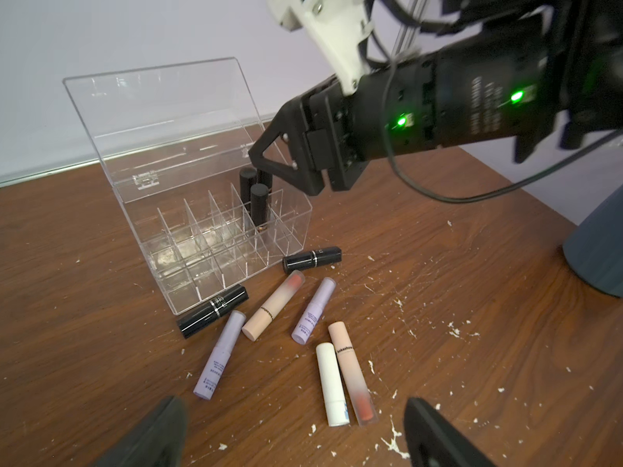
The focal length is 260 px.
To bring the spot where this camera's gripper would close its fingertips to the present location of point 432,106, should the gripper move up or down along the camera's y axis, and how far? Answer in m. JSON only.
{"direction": "up", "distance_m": 0.130}

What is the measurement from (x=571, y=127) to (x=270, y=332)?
266mm

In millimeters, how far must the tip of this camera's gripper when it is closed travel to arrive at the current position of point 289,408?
176

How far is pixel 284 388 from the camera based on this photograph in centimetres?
24.7

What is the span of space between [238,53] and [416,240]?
42.5 centimetres

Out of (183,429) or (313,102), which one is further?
(313,102)

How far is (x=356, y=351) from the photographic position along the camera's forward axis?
0.935 feet

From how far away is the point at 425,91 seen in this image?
0.177 m

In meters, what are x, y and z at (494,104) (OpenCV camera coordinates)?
(0.101, -0.066, 0.160)

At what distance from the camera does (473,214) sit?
482 millimetres

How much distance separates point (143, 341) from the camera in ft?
0.813

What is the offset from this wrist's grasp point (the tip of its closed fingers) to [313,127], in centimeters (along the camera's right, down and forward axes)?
(0.8, -13.0, 10.9)

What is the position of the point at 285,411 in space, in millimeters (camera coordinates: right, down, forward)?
(-24, 157, 234)

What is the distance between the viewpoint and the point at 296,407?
23.9 centimetres

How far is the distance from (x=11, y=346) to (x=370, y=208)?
1.519 ft

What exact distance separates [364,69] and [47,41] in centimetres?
40.2

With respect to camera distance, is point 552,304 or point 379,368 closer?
point 379,368

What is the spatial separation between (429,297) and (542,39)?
268 millimetres

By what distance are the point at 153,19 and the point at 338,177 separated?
381mm

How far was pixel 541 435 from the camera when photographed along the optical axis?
27.0 cm

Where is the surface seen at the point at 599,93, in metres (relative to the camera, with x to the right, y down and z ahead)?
(0.128, -0.058, 0.134)

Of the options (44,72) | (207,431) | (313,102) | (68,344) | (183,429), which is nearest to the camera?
(183,429)

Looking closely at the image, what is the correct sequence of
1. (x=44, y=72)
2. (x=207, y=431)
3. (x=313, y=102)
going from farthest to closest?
(x=44, y=72) > (x=207, y=431) > (x=313, y=102)

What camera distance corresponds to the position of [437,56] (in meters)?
0.175

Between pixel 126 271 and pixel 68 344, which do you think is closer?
pixel 68 344

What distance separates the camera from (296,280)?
0.308 m

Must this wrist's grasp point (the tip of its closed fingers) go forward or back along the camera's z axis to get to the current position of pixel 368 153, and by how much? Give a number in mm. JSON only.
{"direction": "forward", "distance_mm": 119}
